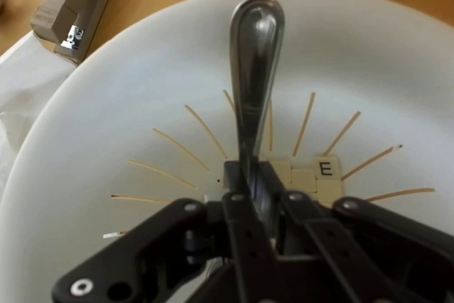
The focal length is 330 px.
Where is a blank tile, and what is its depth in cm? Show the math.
Location: (302, 175)
Edge pixels: (291, 180), (315, 180)
Span in pixels = 315 - 291 = 24 px
True span: about 1.8 cm
Distance from the camera = focal length * true span / span in pixels = 330 * 1.8 / 24 = 24.8 cm
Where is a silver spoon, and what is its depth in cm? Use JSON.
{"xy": [252, 67], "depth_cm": 13.3}
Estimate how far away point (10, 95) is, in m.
0.39
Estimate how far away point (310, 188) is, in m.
0.26
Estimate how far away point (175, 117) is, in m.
0.23
